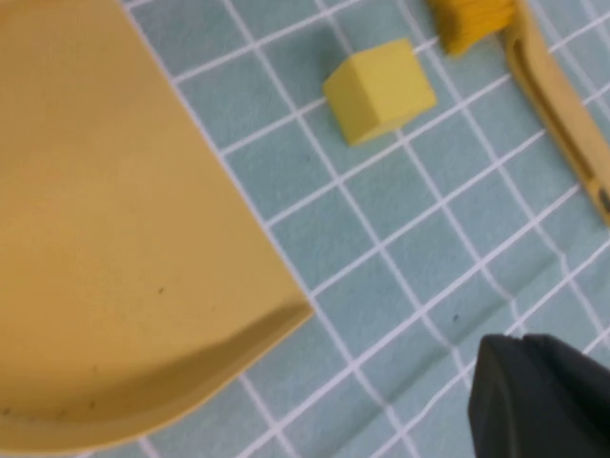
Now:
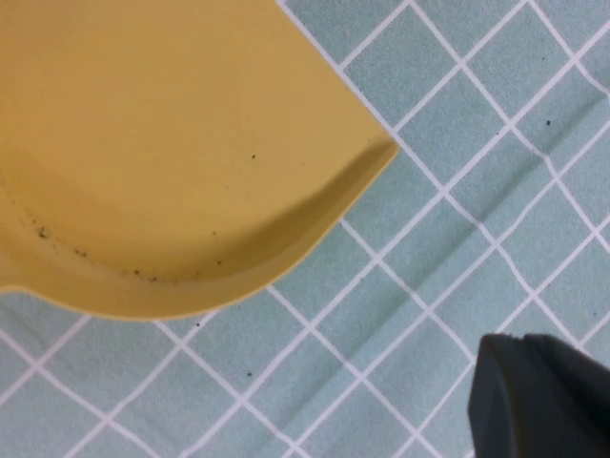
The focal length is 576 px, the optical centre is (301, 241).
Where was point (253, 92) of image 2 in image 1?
[176, 228]
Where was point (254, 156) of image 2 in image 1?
[160, 290]
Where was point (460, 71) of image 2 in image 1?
[378, 253]
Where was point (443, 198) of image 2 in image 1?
[352, 373]
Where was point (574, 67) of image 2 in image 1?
[480, 270]
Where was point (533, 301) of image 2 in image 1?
out of view
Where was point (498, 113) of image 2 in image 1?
[411, 298]
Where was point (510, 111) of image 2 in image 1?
[422, 299]
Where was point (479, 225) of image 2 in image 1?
[387, 408]
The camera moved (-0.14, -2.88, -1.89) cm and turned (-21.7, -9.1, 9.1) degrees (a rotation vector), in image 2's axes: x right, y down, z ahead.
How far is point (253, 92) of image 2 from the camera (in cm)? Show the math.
In image 1: (176, 228)
Lens distortion: small
With the camera's turn undone = (176, 228) rotated by (21.7, 9.1, -9.1) degrees = (245, 15)
Shift in y = 15 - 92 = -77 px
Pixels from centre = 15 - 241 = -226 px
Depth = (focal length * move down - pixels from centre * move ahead) / shift = (576 * (-2.88) - (-226) * (-1.89)) / (-77) = (-1658.88 - 427.14) / (-77) = -2086.02 / (-77) = 27.1 cm
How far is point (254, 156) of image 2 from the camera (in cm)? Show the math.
In image 1: (160, 290)
Lens distortion: small
With the camera's turn undone = (160, 290) rotated by (21.7, 9.1, -9.1) degrees = (244, 84)
Shift in y = 84 - 156 = -72 px
Pixels from centre = 84 - 241 = -157 px
Depth = (focal length * move down - pixels from centre * move ahead) / shift = (576 * (-2.88) - (-157) * (-1.89)) / (-72) = (-1658.88 - 296.73) / (-72) = -1955.61 / (-72) = 27.2 cm
